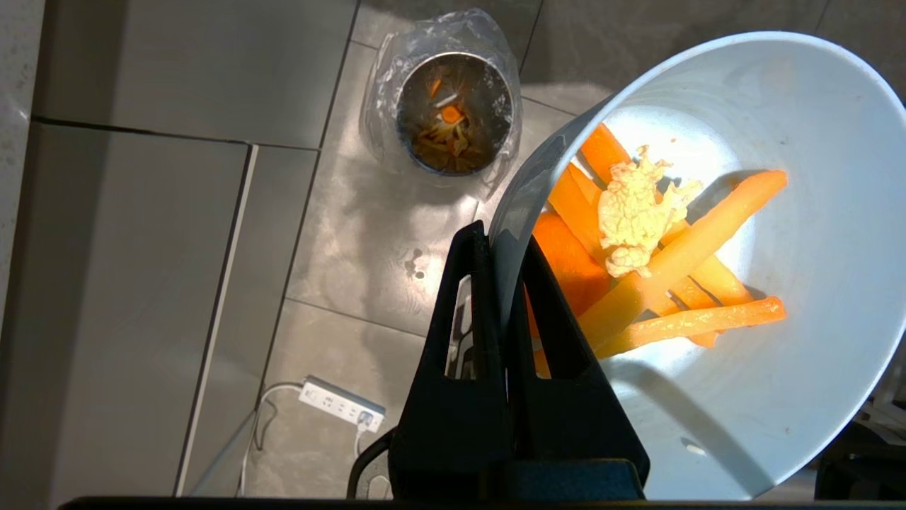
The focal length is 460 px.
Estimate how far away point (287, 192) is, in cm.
79.4
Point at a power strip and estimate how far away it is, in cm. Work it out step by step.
Position in the image: (322, 395)
Endpoints: (302, 387), (382, 421)
Apparent span = sqrt((382 - 302)^2 + (421 - 387)^2) = 87 px
Real span ≈ 20.8 cm
Distance from the camera = focal length * real span / apparent span = 460 * 20.8 / 87 = 110.0 cm
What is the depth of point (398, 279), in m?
1.076
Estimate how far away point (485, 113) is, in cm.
74.9
